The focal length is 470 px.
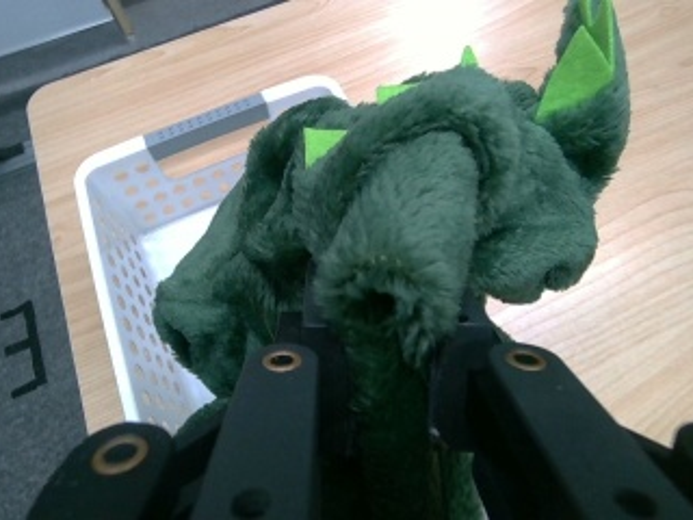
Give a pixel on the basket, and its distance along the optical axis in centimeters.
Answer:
(124,245), 29.6 centimeters

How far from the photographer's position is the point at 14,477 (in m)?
0.825

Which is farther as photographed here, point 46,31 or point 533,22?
point 46,31

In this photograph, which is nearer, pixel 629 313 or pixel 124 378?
pixel 124 378

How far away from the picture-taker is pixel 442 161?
0.258ft

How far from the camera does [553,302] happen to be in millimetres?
308

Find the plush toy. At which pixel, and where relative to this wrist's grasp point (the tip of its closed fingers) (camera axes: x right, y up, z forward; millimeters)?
(429, 204), offset (8, 15, -37)

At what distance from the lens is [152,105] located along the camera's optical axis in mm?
398

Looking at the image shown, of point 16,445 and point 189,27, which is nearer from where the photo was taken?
point 16,445

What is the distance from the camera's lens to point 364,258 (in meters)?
0.077

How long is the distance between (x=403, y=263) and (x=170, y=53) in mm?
437

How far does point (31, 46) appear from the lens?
123.1 centimetres

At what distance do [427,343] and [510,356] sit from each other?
0.042ft

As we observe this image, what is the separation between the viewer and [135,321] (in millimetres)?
258

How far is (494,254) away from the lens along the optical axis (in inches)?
3.64

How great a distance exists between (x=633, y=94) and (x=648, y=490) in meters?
0.421

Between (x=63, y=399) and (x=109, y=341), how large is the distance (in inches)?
32.15

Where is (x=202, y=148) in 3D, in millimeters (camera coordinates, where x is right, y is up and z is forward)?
(-104, 80, 333)

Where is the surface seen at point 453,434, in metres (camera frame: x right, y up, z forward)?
(0.018, -0.030, 0.081)
